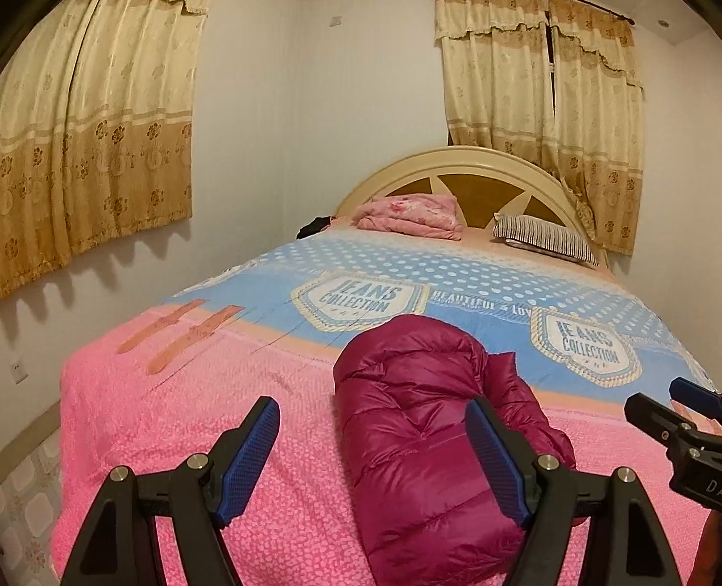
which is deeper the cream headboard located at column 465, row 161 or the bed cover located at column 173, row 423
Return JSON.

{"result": "cream headboard"}

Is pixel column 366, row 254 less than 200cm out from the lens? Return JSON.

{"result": true}

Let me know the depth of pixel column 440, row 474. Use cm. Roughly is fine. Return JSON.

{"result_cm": 19}

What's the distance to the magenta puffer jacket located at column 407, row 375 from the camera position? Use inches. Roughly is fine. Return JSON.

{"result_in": 11}

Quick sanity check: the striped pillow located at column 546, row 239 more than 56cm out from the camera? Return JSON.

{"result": true}

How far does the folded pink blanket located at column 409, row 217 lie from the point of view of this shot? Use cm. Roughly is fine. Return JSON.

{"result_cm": 144}

